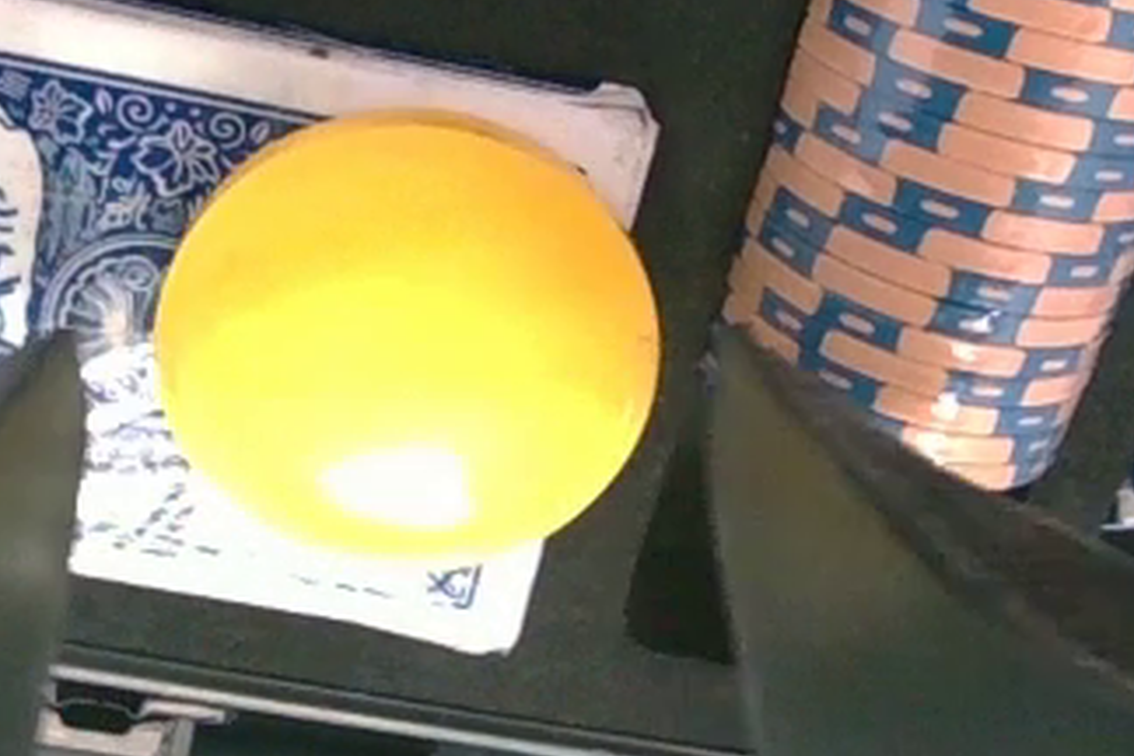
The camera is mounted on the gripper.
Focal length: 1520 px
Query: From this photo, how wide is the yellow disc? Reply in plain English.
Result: To grasp the yellow disc, the gripper must open about 48 mm.
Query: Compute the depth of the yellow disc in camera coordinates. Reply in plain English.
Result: The yellow disc sits 137 mm from the camera.
